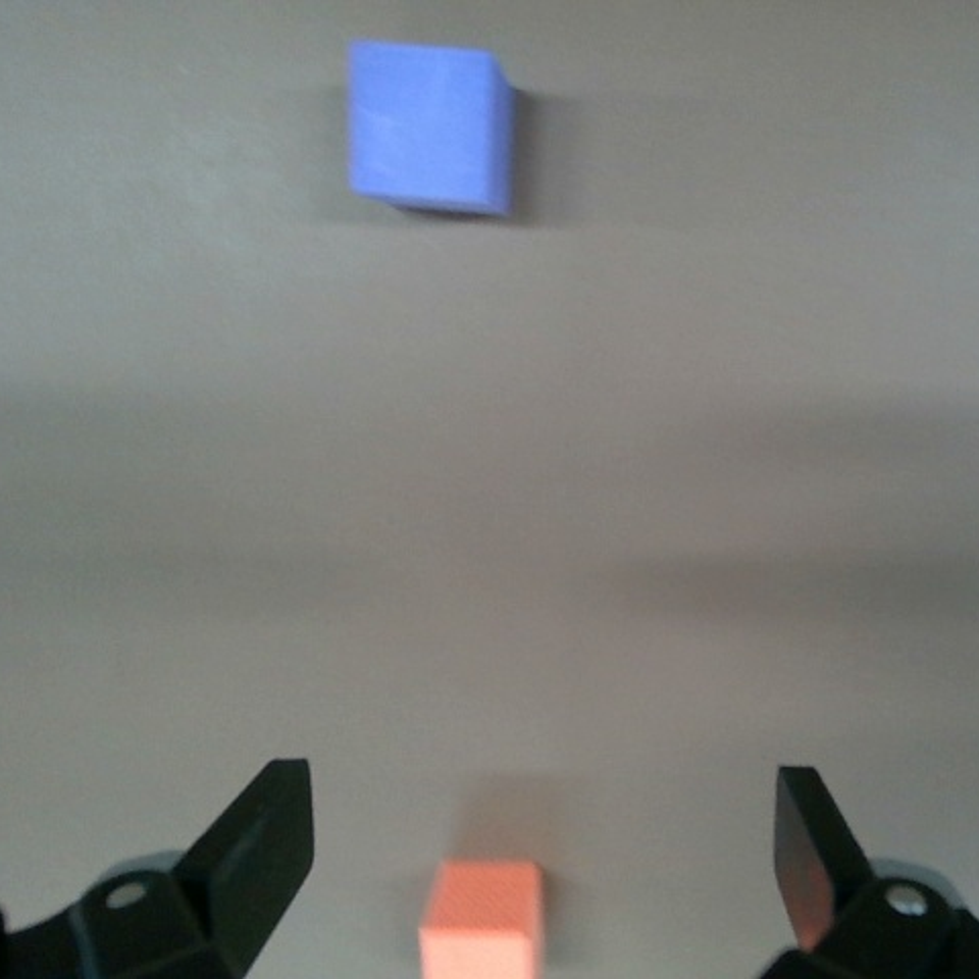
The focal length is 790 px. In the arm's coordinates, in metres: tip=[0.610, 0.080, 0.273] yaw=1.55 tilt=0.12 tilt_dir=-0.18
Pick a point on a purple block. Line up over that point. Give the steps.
Purple block: pixel (427, 125)
Spot straight below the gripper: (587, 484)
Gap right in the image ≈ -0.065 m
Gap up in the image ≈ 0.171 m
Image right, in the arm's axes = (cos(yaw), sin(yaw)) = (cos(1.55), sin(1.55)) = (0.021, 1.000)
Image up, in the arm's axes = (-sin(yaw), cos(yaw)) = (-1.000, 0.021)
Move = gap right × image right + gap up × image up = -0.065 × (0.021, 1.000) + 0.171 × (-1.000, 0.021) = (-0.172, -0.061) m
Target = tip + move = (0.610, 0.080) + (-0.172, -0.061) = (0.438, 0.019) m
Length of the move = √((-0.172)² + (-0.061)²) = 0.182 m
Lined up before moving (within 0.02 m)? 0.182 ≥ 0.02, so no
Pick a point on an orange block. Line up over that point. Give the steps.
Orange block: pixel (484, 922)
Spot straight below the gripper: (587, 484)
Gap right in the image ≈ -0.063 m
Gap up in the image ≈ -0.254 m
Image right, in the arm's axes = (cos(yaw), sin(yaw)) = (cos(1.55), sin(1.55)) = (0.021, 1.000)
Image up, in the arm's axes = (-sin(yaw), cos(yaw)) = (-1.000, 0.021)
Move = gap right × image right + gap up × image up = -0.063 × (0.021, 1.000) + (-0.254) × (-1.000, 0.021) = (0.253, -0.068) m
Target = tip + move = (0.610, 0.080) + (0.253, -0.068) = (0.863, 0.012) m
Length of the move = √(0.253² + (-0.068)²) = 0.262 m
Lined up before moving (within 0.02 m)? 0.262 ≥ 0.02, so no
